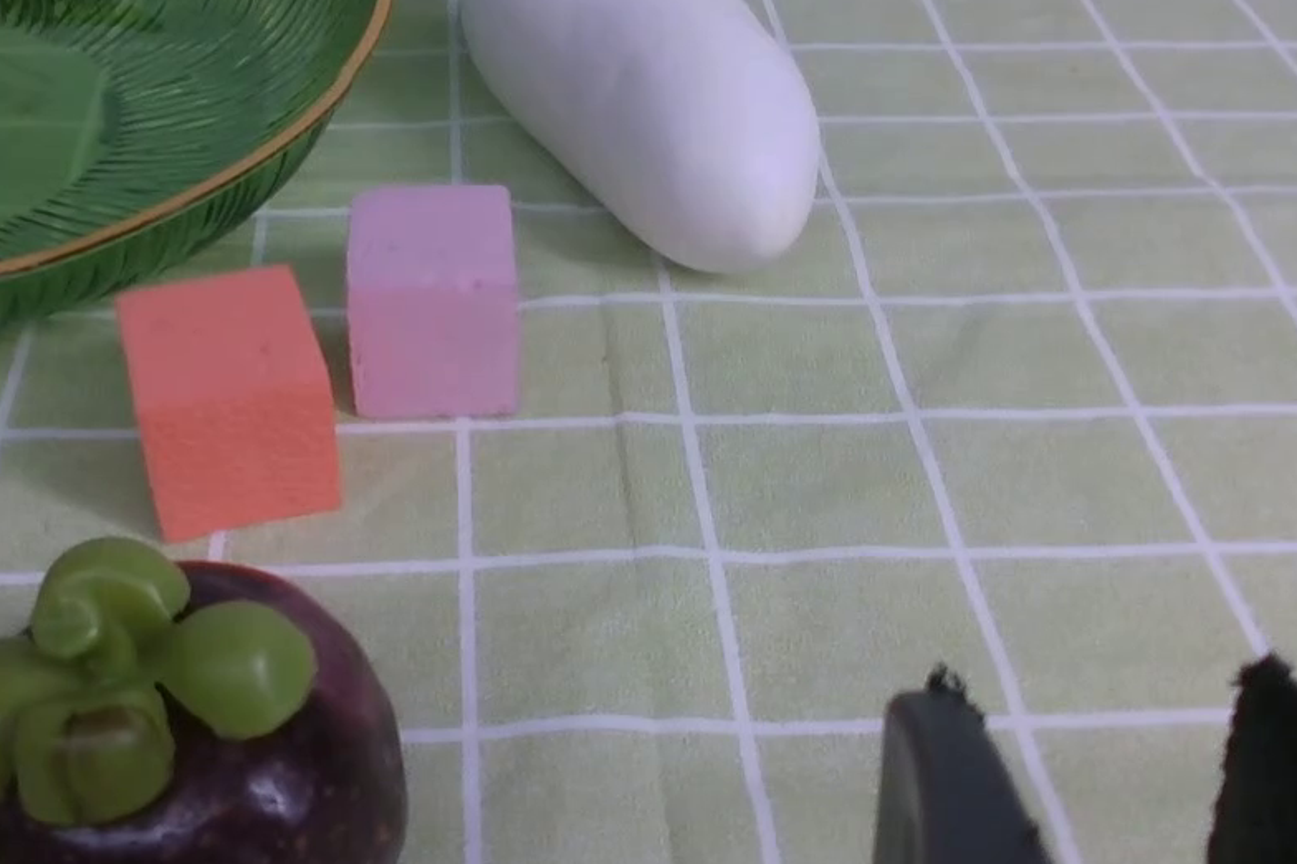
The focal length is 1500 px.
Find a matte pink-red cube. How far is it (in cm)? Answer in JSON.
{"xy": [429, 242], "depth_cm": 29.9}
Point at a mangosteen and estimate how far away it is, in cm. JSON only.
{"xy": [172, 805], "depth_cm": 19.0}
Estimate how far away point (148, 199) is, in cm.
36.6
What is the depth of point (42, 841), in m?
0.189
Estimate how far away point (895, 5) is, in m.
0.445
